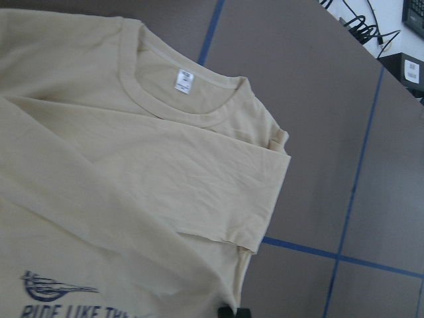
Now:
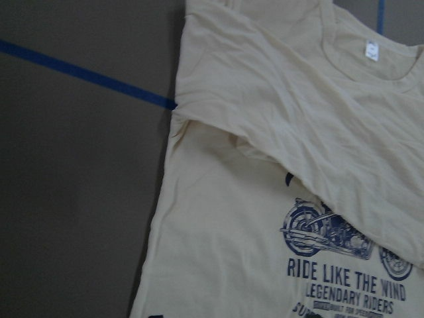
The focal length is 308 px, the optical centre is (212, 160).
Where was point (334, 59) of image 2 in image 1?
[133, 91]
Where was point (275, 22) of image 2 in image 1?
[59, 46]
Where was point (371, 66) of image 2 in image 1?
[179, 99]
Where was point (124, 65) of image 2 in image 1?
out of view
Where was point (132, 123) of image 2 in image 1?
out of view
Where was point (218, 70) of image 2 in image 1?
out of view
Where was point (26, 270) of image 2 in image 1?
out of view
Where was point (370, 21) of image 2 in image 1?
[188, 48]
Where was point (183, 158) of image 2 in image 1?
out of view
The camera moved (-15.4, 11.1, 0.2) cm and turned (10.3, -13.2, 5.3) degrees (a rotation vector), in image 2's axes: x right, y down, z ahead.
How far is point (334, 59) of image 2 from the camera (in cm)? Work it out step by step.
Match in image 1: (133, 91)
Lens distortion: small
Corrected for the turn = (133, 91) rotated by (-10.3, 13.2, -5.3) degrees = (203, 153)
Shift in x = 203 − 334 = -131 px
Pixels from centre = 203 − 212 = -9 px
Depth = (focal length × move right − pixels from centre × move ahead) ÷ shift = (308 × (-15.4) − (-9) × 0.2) ÷ (-131) = (-4743.2 − (-1.8)) ÷ (-131) = -4741.4 ÷ (-131) = 36.2 cm
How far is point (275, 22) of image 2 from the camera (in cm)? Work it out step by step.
Match in image 1: (59, 46)
Lens distortion: small
Corrected for the turn = (59, 46) rotated by (-10.3, 13.2, -5.3) degrees = (138, 122)
Shift in x = 138 − 275 = -137 px
Pixels from centre = 138 − 212 = -74 px
Depth = (focal length × move right − pixels from centre × move ahead) ÷ shift = (308 × (-15.4) − (-74) × 0.2) ÷ (-137) = (-4743.2 − (-14.8)) ÷ (-137) = -4728.4 ÷ (-137) = 34.5 cm
